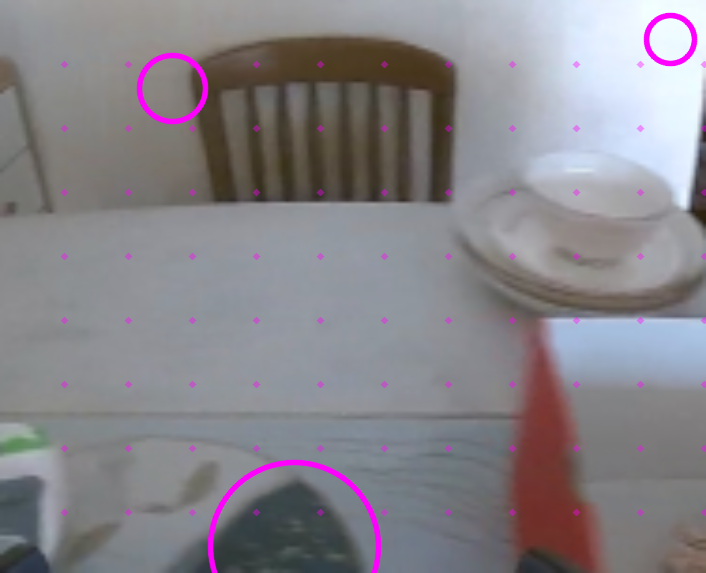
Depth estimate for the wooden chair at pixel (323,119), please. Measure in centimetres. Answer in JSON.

{"result_cm": 126.3}

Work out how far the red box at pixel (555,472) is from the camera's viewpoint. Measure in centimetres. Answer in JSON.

{"result_cm": 27.8}

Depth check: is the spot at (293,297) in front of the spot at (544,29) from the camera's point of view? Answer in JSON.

{"result": true}

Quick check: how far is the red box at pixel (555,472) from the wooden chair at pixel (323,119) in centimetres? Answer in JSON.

{"result_cm": 106.1}

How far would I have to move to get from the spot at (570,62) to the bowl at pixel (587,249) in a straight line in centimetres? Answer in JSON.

{"result_cm": 83.9}

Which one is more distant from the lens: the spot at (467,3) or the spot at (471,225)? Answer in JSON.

{"result": "spot at (467,3)"}

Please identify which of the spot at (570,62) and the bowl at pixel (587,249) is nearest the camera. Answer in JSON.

{"result": "bowl at pixel (587,249)"}

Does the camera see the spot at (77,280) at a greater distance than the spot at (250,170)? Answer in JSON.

{"result": false}

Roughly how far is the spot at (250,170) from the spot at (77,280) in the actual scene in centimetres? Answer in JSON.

{"result_cm": 75.1}

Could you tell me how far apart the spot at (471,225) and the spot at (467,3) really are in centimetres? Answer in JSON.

{"result_cm": 78.8}

